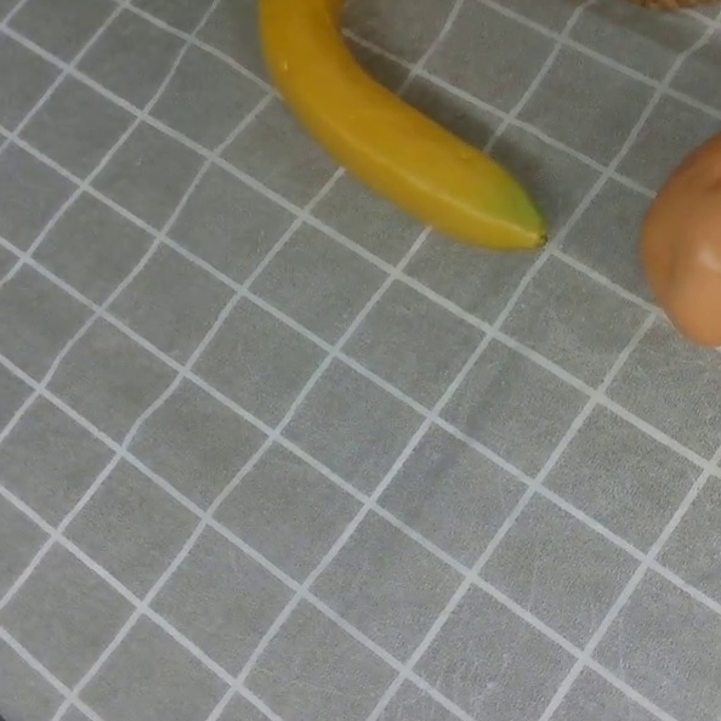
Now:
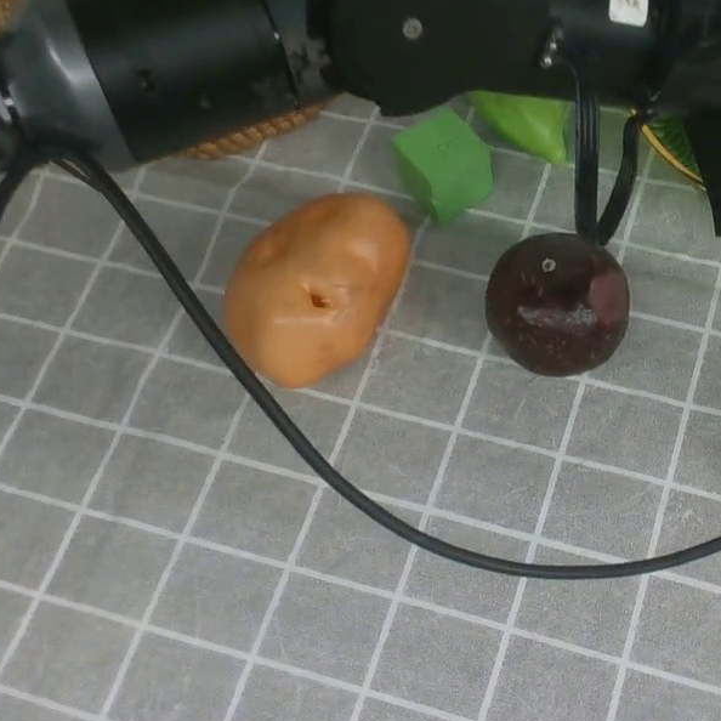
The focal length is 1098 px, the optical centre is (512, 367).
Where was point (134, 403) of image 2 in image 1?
[511, 304]
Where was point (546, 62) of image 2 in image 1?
moved
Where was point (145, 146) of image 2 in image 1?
moved
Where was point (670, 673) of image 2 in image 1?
out of view
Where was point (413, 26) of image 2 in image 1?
moved
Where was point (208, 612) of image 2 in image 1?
[544, 585]
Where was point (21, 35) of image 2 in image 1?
moved
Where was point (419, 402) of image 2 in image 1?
out of view
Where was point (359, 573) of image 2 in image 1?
out of view
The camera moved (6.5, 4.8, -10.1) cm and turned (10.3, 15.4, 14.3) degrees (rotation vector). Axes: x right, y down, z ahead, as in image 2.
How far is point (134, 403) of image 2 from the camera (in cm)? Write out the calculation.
In image 1: (511, 304)
Lens distortion: small
Without the rotation = (511, 304) rotated by (-10.3, -15.4, -14.3) degrees = (219, 543)
Shift in y = 543 - 403 = 140 px
Pixels from centre = 543 - 367 = 176 px
Depth = (focal length * move down - pixels from centre * move ahead) / shift = (1098 * 4.8 - 176 * (-10.1)) / 140 = (5270.4 - (-1777.6)) / 140 = 7048 / 140 = 50.3 cm
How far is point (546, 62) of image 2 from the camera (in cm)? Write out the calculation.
In image 1: it moved, so can't triangulate
Depth: about 35.2 cm
